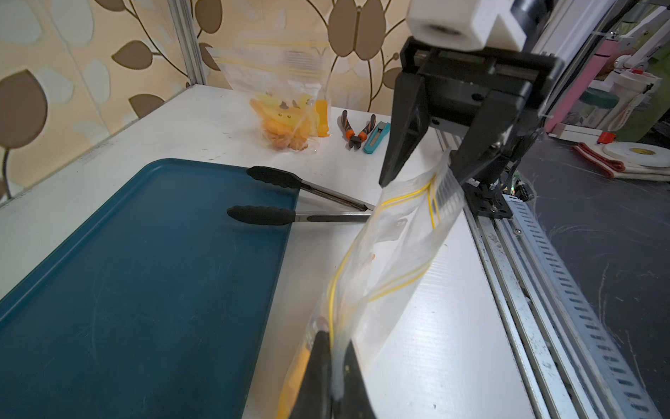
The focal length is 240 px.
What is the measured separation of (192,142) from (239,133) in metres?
0.094

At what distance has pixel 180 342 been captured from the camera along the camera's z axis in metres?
0.239

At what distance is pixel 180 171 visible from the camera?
0.412 m

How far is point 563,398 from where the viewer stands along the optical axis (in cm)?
24.7

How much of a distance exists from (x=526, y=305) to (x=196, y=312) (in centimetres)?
40.6

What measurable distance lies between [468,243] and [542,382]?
173 mm

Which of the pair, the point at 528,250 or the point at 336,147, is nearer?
the point at 528,250

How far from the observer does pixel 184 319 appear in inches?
9.99

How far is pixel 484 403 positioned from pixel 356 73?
0.697 meters

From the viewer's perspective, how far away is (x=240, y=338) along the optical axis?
24.8 centimetres

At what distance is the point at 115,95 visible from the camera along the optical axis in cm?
49.9

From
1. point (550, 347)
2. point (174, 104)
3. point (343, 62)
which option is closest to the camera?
point (550, 347)

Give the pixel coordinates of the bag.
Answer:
(400,235)

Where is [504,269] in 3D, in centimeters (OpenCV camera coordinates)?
(24.7, 8.3, 35.0)

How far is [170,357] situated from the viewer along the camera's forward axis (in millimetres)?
230

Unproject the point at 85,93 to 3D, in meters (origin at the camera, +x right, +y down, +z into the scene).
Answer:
(-0.474, -0.205, 0.444)

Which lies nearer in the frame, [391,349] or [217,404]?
[217,404]

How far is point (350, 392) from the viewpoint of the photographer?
6.5cm
